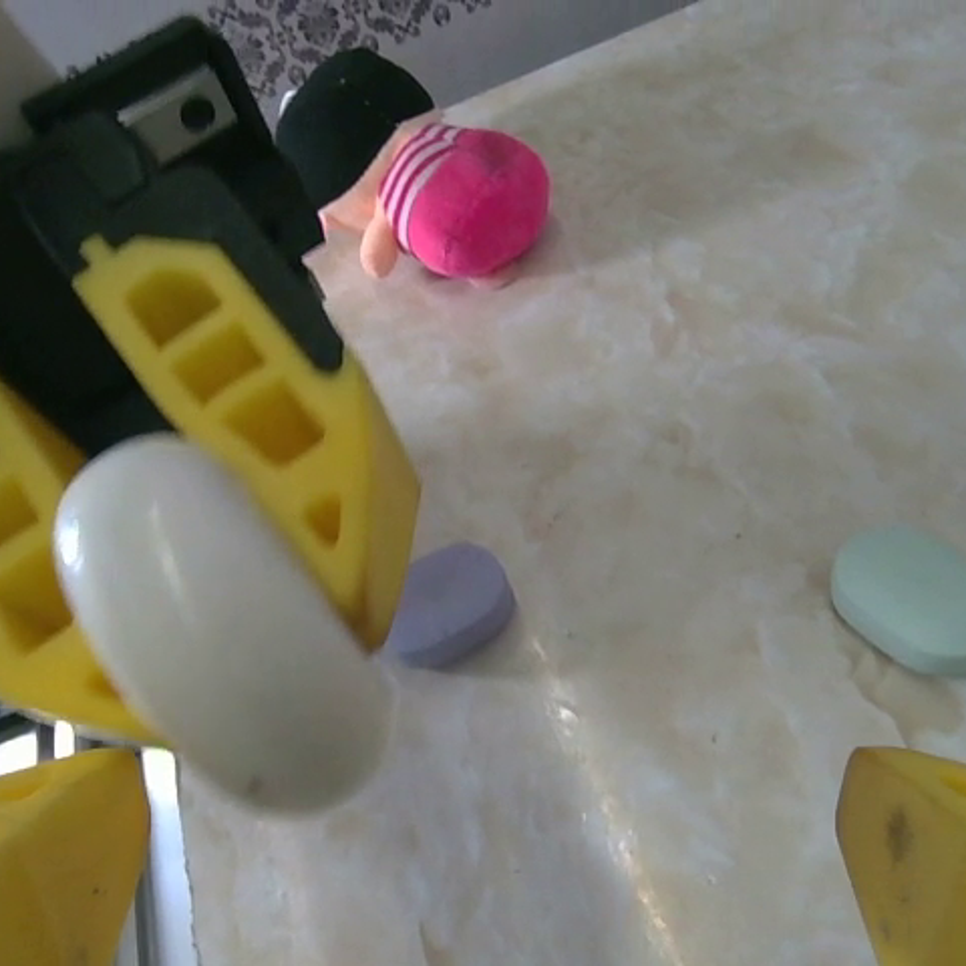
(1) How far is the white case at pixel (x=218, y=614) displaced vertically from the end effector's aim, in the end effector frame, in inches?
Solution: Move 1.0 inches up.
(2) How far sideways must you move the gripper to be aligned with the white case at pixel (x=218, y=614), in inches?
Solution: Close to 1.1 inches to the left.
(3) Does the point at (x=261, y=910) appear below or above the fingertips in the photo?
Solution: The point at (x=261, y=910) appears below the fingertips in the photo.
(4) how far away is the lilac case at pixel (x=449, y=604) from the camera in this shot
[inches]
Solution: Somewhere near 12.6 inches.
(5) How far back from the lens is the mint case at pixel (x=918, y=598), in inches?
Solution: It's roughly 10.9 inches from the lens.
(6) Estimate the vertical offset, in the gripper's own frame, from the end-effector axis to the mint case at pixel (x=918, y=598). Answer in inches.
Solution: The up/down move of the end effector in its own frame that lines it up with the mint case at pixel (x=918, y=598) is 3.3 inches down.
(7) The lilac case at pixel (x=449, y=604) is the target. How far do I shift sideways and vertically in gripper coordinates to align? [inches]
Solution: You'd move 0.6 inches to the left and 4.2 inches down.
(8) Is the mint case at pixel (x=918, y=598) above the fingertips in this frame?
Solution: Yes.
